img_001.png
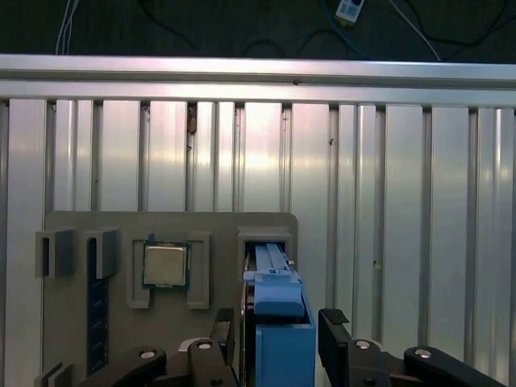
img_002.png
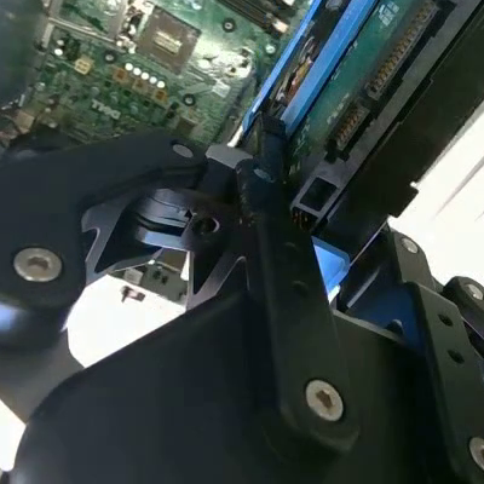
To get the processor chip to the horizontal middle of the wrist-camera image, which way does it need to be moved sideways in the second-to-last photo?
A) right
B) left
A)

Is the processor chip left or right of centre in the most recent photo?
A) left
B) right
A)

